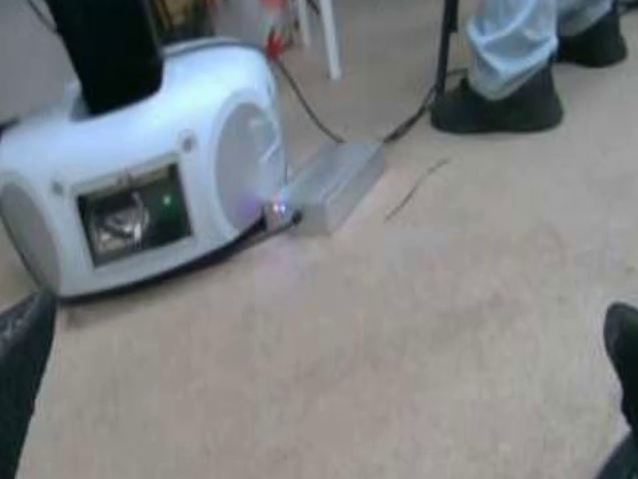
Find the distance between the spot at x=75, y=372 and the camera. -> About 94 centimetres
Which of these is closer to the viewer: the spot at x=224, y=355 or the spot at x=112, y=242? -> The spot at x=224, y=355
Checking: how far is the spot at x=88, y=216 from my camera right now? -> About 104 centimetres
